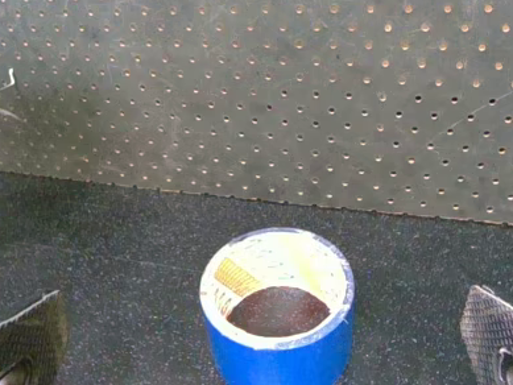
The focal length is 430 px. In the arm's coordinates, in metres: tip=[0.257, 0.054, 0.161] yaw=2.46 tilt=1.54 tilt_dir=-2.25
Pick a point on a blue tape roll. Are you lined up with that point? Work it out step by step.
Blue tape roll: pixel (278, 309)
Where the gripper would land if lowered vertically: below the image
Error right in the image ≈ -0.002 m
Error up in the image ≈ 0.134 m
Image right, in the arm's axes = (cos(yaw), sin(yaw)) = (cos(2.46), sin(2.46)) = (-0.777, 0.630)
Image up, in the arm's axes = (-sin(yaw), cos(yaw)) = (-0.630, -0.777)
Move = error right × image right + error up × image up = -0.002 × (-0.777, 0.630) + 0.134 × (-0.630, -0.777) = (-0.083, -0.105) m
Target = tip + move = (0.257, 0.054) + (-0.083, -0.105) = (0.174, -0.051) m
Length of the move = √((-0.083)² + (-0.105)²) = 0.134 m
Lined up (within 0.02 m)? 0.134 ≥ 0.02, so no
